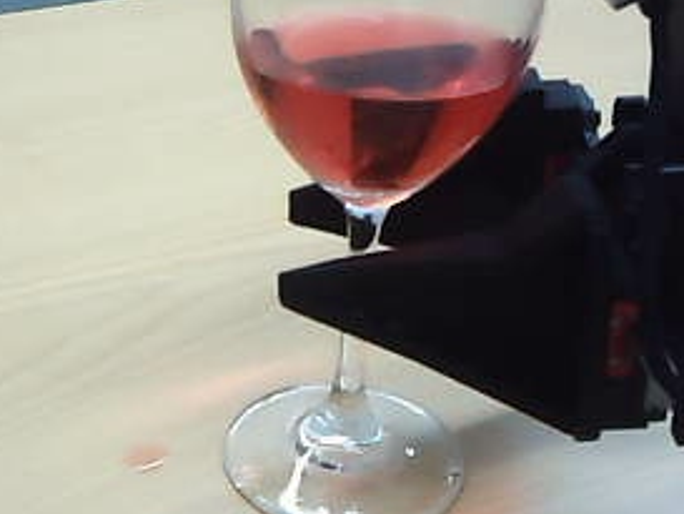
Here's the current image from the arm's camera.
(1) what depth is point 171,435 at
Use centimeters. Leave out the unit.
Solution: 36.2
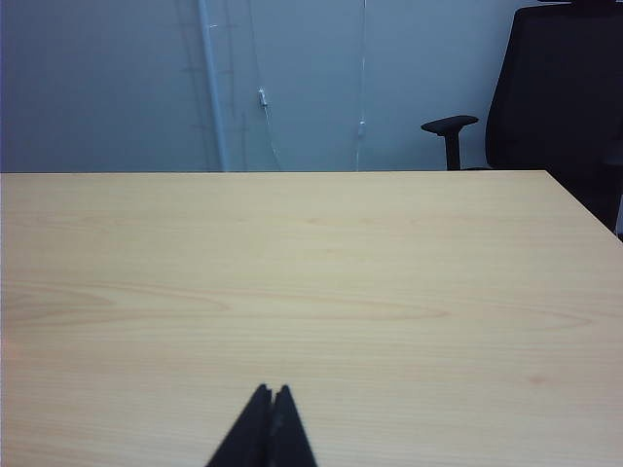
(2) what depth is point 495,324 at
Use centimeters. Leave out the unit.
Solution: 36.1
